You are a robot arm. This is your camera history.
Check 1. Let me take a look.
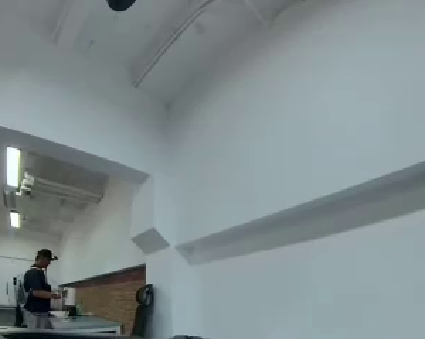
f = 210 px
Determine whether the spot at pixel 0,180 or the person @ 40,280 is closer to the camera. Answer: The person @ 40,280.
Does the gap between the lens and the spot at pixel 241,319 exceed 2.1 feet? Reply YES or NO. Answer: YES
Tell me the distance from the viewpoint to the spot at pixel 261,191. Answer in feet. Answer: That's 4.2 feet.
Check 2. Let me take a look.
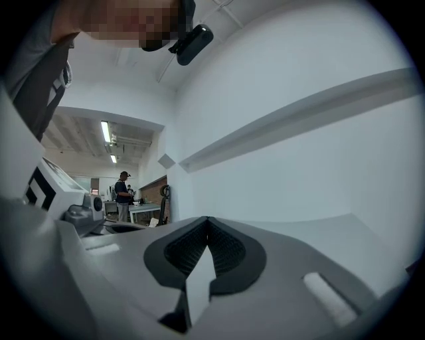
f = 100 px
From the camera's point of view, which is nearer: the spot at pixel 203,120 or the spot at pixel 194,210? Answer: The spot at pixel 203,120 is in front.
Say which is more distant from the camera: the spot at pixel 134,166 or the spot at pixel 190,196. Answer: The spot at pixel 134,166 lies farther out.
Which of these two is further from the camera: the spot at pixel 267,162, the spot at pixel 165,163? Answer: I'd go with the spot at pixel 165,163.
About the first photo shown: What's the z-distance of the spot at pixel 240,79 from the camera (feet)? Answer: Roughly 6.0 feet.
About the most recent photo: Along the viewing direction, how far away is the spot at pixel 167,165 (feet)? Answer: Estimated at 5.4 feet.
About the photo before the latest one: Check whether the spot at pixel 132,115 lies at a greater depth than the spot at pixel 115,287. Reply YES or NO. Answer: NO
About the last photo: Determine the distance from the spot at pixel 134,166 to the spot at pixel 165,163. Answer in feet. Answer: Somewhere around 19.9 feet.
